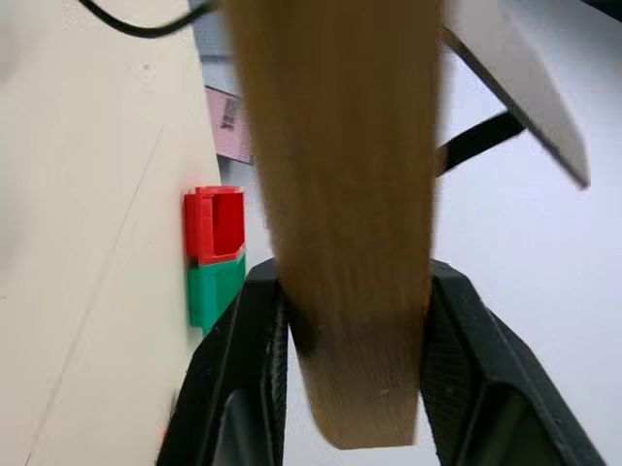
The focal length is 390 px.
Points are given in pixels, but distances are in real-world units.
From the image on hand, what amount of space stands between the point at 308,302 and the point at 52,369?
0.814ft

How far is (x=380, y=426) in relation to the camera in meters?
0.100

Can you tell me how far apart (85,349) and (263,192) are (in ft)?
0.946

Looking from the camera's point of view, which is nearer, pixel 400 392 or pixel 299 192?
pixel 299 192

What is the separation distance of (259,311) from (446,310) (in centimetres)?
3.2

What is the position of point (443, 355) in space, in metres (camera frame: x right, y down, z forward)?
(0.024, 0.022, 0.067)

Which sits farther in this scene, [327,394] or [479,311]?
[327,394]

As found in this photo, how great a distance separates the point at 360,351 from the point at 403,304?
1.6cm

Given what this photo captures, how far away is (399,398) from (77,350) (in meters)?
0.265

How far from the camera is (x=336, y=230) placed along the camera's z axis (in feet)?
0.208

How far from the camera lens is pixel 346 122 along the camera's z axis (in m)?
0.057

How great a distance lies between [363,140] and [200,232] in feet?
1.649

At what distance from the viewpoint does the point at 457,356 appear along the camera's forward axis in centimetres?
6.1

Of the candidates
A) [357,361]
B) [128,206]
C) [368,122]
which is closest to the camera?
[368,122]

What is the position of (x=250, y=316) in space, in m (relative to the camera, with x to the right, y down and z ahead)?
(-0.010, 0.014, 0.066)

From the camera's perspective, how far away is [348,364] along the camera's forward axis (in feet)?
0.272

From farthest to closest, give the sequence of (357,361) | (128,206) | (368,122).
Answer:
(128,206)
(357,361)
(368,122)

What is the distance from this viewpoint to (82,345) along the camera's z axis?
28.0cm

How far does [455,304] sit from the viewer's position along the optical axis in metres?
0.066

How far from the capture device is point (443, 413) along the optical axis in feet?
0.222

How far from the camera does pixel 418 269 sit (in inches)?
2.61

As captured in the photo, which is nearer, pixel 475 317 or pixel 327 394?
pixel 475 317

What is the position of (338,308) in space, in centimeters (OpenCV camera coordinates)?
(0.6, 1.4, 7.2)
